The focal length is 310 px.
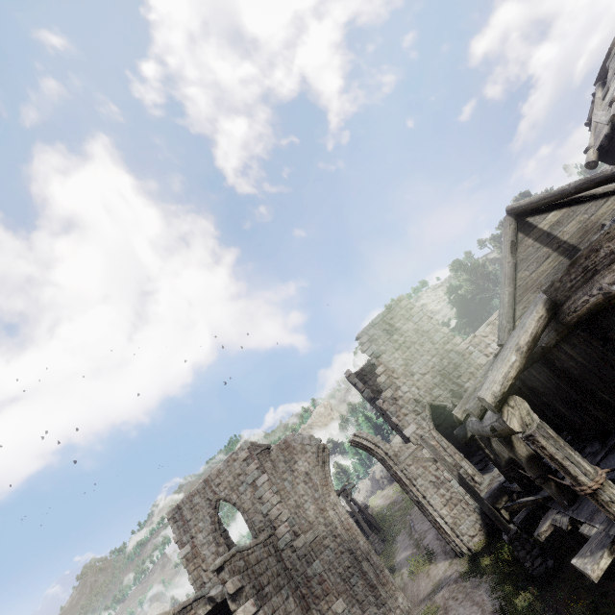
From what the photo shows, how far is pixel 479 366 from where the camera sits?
54.6 feet

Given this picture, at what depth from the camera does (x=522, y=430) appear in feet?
17.8

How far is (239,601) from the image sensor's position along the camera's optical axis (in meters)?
10.7

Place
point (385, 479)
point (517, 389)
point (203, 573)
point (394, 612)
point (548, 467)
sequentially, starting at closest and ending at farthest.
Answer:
point (548, 467)
point (517, 389)
point (394, 612)
point (203, 573)
point (385, 479)

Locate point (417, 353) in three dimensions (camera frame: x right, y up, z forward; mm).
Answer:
(6407, -2658, 17906)

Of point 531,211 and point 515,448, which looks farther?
point 531,211

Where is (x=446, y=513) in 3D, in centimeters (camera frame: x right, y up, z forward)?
(642, -953, 1422)

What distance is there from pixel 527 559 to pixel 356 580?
805cm

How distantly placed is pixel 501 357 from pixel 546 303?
4.55 feet

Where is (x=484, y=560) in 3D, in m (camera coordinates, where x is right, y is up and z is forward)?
(7.02, -10.02, 12.17)

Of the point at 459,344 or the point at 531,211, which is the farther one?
the point at 459,344

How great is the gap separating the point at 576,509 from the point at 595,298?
4.52 metres

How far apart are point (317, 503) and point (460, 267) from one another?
47076 millimetres

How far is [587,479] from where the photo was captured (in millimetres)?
4809

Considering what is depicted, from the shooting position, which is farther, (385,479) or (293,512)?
(385,479)

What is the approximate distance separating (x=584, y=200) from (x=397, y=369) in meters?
11.1

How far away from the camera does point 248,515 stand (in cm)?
1612

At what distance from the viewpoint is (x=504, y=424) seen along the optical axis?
5625 millimetres

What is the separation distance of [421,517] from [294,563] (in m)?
12.3

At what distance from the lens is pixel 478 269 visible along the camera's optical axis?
49.3 m

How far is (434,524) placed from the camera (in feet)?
47.0

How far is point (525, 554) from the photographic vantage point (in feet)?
30.7

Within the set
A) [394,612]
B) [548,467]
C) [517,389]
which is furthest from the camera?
[394,612]
